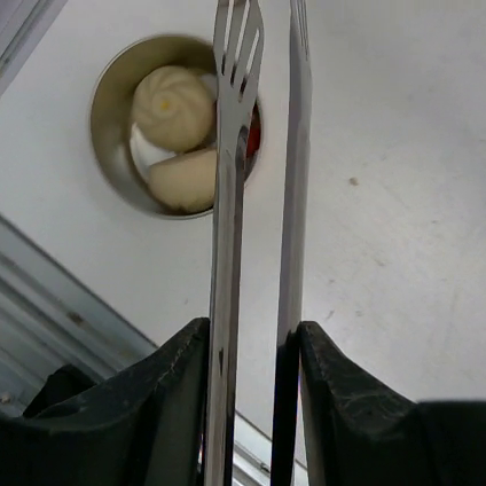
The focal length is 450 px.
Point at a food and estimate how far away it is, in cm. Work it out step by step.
Pixel: (173, 102)
Edge pixels: (144, 79), (204, 140)
Span in the image = √((204 − 144)² + (140 − 79)²) = 86 px
Physical span ≈ 5.6 cm
Distance = focal length × physical span ÷ span in the image = 450 × 5.6 ÷ 86 = 29.3 cm
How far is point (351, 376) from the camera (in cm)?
9.4
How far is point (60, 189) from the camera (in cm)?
36.0
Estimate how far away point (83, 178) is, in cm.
35.8
